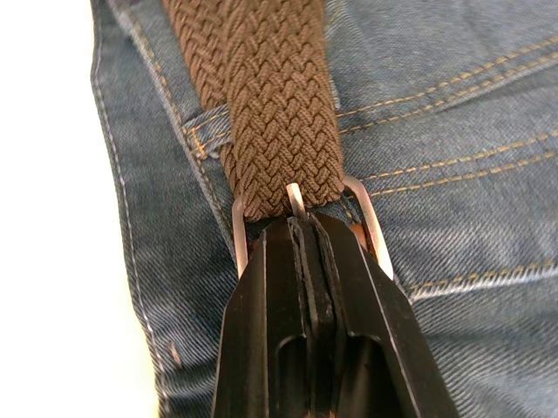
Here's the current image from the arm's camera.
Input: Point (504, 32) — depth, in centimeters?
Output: Approximately 13.0 cm.
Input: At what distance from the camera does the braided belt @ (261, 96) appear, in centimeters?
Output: Approximately 9.6 cm.
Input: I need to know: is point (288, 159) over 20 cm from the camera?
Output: No.
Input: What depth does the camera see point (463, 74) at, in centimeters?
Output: Approximately 12.6 cm.
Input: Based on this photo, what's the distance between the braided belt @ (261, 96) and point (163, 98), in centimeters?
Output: Approximately 4.1 cm.
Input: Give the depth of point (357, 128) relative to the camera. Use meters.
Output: Approximately 0.118 m.
